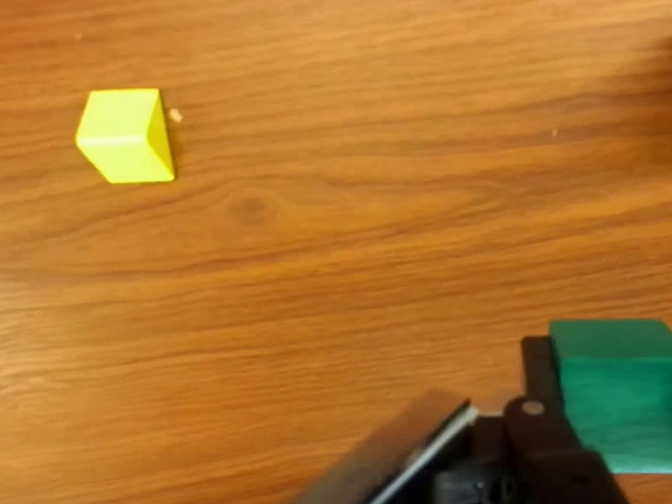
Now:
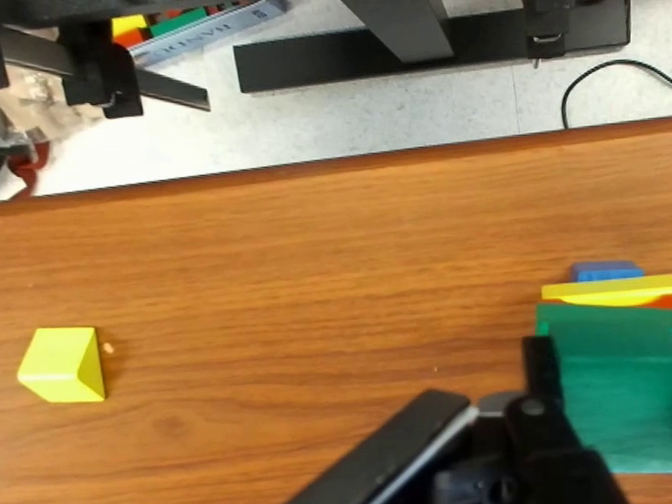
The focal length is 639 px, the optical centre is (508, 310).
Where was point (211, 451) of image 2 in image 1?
[299, 238]
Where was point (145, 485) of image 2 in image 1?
[225, 280]
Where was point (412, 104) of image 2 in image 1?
out of view
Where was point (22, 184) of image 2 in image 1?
hidden
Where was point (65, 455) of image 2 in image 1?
[132, 247]
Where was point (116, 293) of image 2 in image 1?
[180, 45]
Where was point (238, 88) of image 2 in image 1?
out of view
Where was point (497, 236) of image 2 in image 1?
out of view
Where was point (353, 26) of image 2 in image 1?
out of view
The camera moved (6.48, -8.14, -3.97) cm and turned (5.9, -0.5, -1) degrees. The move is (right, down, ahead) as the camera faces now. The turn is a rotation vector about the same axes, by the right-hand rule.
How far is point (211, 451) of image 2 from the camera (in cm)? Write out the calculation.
Same point in image 1: (299, 238)
Lens distortion: small
Corrected for the turn = (299, 238) rotated by (-5.9, 0.5, 1) degrees = (307, 301)
Shift in y = 301 - 451 = -150 px
Pixels from centre = 301 - 310 = -9 px
Depth = (focal length · move down - pixels from centre · move ahead) / shift = (639 · (-8.14) - (-9) · (-3.97)) / (-150) = (-5201.46 - 35.73) / (-150) = -5237.19 / (-150) = 34.9 cm
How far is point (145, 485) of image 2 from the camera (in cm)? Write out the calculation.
Same point in image 1: (225, 280)
Lens distortion: small
Corrected for the turn = (225, 280) rotated by (-5.9, 0.5, 1) degrees = (232, 341)
Shift in y = 341 - 485 = -144 px
Pixels from centre = 341 - 310 = 31 px
Depth = (focal length · move down - pixels from centre · move ahead) / shift = (639 · (-8.14) - 31 · (-3.97)) / (-144) = (-5201.46 - (-123.07)) / (-144) = -5078.39 / (-144) = 35.3 cm
